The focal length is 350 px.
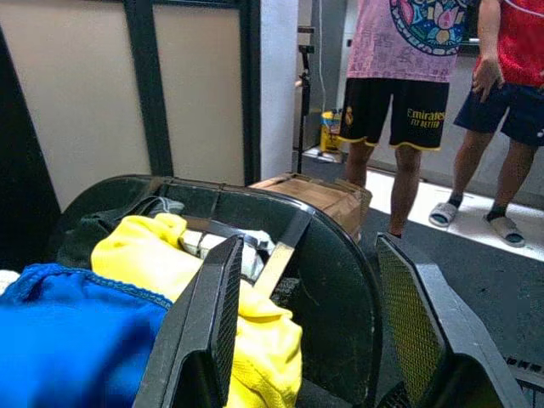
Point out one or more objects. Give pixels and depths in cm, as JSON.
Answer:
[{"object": "yellow garment", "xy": [162, 256], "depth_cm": 26.0}]

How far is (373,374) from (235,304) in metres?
0.29

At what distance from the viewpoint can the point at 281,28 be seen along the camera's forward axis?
1.04m

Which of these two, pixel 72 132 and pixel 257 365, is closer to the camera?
pixel 257 365

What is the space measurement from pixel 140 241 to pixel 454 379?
0.805 ft

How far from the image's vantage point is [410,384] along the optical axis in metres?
0.08

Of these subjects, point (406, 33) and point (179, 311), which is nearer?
point (179, 311)

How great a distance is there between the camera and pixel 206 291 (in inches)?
3.23

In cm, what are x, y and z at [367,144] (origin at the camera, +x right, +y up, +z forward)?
(33.0, 19.0, 116.9)

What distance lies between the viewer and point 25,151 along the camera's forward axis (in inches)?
15.88

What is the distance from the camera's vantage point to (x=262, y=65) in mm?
1016

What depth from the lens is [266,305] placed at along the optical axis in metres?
0.26

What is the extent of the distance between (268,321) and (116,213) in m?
0.20

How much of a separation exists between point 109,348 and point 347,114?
1113 mm

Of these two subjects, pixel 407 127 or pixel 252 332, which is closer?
pixel 252 332

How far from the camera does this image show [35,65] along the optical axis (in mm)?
646

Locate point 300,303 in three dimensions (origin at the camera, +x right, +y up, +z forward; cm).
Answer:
(3.1, -10.4, 34.9)

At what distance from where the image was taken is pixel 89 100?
2.415 ft
